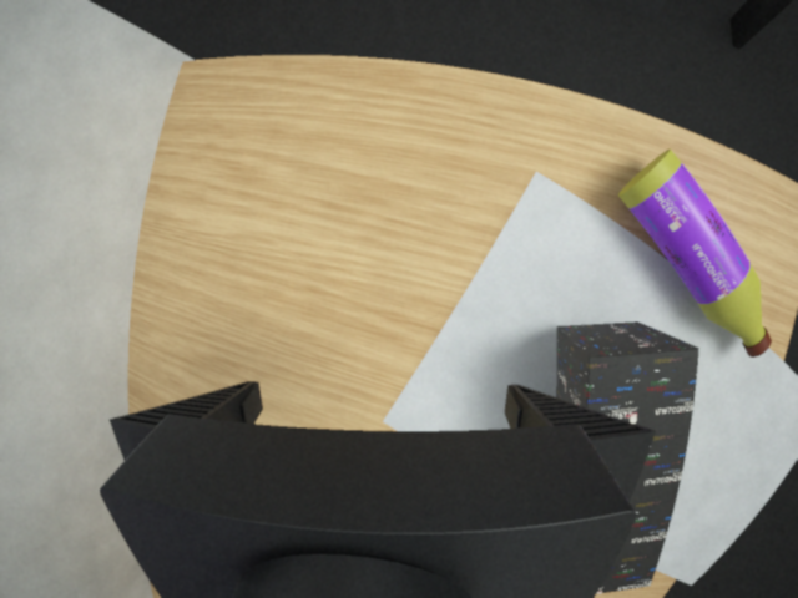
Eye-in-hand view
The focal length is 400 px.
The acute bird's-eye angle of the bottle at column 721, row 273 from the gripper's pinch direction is 48°.
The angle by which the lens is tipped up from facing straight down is 14°.
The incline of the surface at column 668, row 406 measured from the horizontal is 0°.
